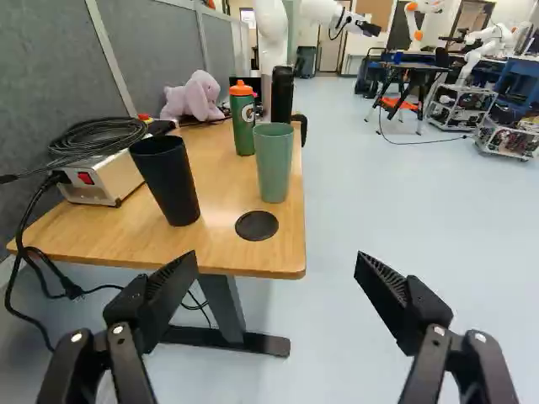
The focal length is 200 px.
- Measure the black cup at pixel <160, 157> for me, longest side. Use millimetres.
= 178
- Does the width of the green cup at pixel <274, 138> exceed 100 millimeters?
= No.
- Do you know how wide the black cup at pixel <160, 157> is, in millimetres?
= 79
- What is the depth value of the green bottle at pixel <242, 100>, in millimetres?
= 592
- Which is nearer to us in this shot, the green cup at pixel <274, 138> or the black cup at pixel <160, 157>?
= black cup
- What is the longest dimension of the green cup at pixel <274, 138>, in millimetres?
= 179
